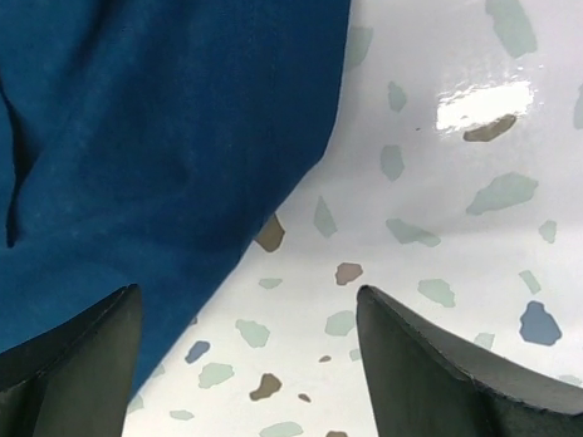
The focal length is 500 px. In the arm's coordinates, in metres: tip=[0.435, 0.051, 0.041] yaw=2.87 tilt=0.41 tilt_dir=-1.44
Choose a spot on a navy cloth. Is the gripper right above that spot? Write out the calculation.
Navy cloth: pixel (84, 108)
Spot straight below the gripper: (262, 247)
Error right in the picture ≈ -0.056 m
Error up in the picture ≈ 0.048 m
Picture right, in the arm's axes = (cos(yaw), sin(yaw)) = (cos(2.87), sin(2.87)) = (-0.963, 0.268)
Picture up, in the arm's axes = (-sin(yaw), cos(yaw)) = (-0.268, -0.963)
Move = error right × picture right + error up × picture up = -0.056 × (-0.963, 0.268) + 0.048 × (-0.268, -0.963) = (0.041, -0.061) m
Goal = tip + move = (0.435, 0.051) + (0.041, -0.061) = (0.476, -0.010) m
Length of the move = √(0.041² + (-0.061)²) = 0.073 m
Lined up (within 0.02 m)? 0.073 ≥ 0.02, so no
